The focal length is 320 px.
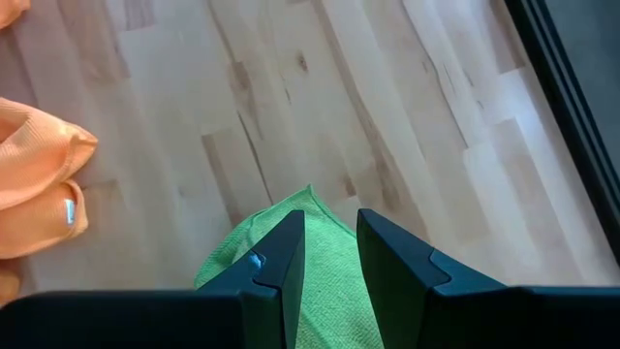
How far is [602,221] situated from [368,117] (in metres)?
0.31

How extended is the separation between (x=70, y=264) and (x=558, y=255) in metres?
0.52

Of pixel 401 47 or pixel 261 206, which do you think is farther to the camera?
pixel 401 47

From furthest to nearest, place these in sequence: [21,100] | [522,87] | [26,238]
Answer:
[522,87] → [21,100] → [26,238]

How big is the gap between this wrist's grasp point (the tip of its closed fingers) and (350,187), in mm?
230

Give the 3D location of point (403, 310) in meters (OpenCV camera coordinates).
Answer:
(0.022, 0.031, 0.071)

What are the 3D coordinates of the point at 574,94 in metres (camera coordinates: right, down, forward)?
(0.320, -0.093, 0.374)

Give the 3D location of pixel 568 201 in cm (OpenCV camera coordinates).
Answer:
(31.2, 3.4, 37.4)

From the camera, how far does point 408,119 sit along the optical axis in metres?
0.36

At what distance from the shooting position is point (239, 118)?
328 millimetres

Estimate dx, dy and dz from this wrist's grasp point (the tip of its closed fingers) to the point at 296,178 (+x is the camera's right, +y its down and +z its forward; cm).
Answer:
(-2.2, -1.2, 22.0)

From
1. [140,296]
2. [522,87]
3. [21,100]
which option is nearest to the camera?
[140,296]

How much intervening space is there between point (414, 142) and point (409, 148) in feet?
0.03

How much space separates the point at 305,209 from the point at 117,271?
189 millimetres

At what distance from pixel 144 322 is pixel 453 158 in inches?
14.77

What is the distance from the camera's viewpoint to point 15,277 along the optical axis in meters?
0.28

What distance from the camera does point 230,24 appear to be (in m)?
0.34

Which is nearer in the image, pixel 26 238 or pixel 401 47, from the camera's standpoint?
pixel 26 238

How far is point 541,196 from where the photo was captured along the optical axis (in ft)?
1.21

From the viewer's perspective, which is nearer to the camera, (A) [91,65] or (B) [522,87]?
(A) [91,65]

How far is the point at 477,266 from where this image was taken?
34.8 cm

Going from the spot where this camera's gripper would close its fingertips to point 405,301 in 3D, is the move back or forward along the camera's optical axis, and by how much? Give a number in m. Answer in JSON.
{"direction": "back", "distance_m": 0.039}

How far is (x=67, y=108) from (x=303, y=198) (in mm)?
248

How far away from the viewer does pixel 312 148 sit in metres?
0.34

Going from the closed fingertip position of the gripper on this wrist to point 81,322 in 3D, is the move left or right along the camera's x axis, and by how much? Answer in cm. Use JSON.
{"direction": "left", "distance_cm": 3.5}

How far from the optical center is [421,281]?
62mm

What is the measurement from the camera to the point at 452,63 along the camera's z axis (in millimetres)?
374
